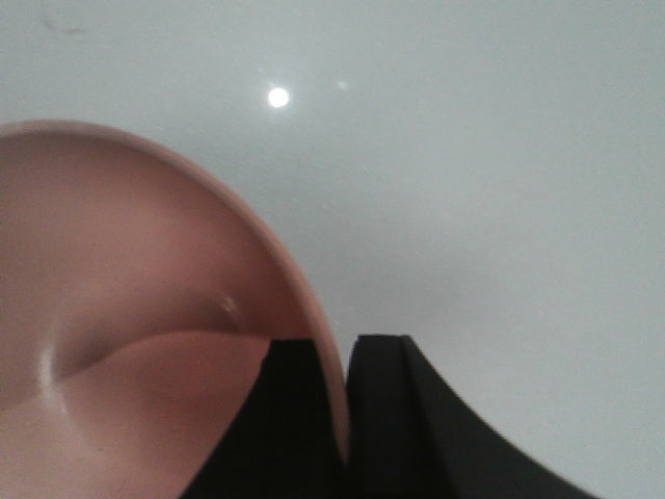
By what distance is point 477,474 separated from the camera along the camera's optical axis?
0.069m

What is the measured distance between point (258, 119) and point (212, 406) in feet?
0.559

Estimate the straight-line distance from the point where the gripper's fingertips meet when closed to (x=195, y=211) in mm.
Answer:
61

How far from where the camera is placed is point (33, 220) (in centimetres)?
13.7

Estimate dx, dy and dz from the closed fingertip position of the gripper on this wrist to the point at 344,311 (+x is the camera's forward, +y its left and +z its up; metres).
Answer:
(0.130, -0.004, -0.004)

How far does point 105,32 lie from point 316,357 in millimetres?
281

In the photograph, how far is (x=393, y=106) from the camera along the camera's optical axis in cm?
27.3

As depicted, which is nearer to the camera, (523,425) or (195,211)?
(195,211)

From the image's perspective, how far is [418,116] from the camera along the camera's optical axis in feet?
0.884

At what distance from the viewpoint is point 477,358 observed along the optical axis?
237mm

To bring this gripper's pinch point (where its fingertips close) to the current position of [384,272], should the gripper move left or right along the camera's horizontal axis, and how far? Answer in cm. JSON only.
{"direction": "right", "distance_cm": 2.4}

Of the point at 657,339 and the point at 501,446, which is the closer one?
the point at 501,446

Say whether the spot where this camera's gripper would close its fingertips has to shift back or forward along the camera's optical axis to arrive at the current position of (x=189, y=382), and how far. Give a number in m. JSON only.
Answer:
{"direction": "forward", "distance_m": 0.038}

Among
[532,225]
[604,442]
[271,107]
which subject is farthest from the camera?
[271,107]

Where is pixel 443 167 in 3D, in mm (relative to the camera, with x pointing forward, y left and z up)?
(261, -58, 35)

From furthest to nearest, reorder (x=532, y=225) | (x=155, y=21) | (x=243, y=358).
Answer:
(x=155, y=21), (x=532, y=225), (x=243, y=358)

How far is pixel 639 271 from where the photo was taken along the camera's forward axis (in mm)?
238

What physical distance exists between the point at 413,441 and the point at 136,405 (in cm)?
10.7

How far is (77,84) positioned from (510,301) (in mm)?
266

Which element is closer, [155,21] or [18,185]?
[18,185]

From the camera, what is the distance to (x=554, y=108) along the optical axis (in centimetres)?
26.2

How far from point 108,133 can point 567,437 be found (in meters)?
0.271

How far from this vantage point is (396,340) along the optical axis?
0.112 meters

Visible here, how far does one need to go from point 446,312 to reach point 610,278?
77 millimetres

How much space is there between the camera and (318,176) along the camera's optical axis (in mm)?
266

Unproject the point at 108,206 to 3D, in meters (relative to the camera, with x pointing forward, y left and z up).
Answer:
(0.139, 0.060, 0.008)

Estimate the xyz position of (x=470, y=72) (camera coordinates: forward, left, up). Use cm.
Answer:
(27.3, -7.4, 8.8)
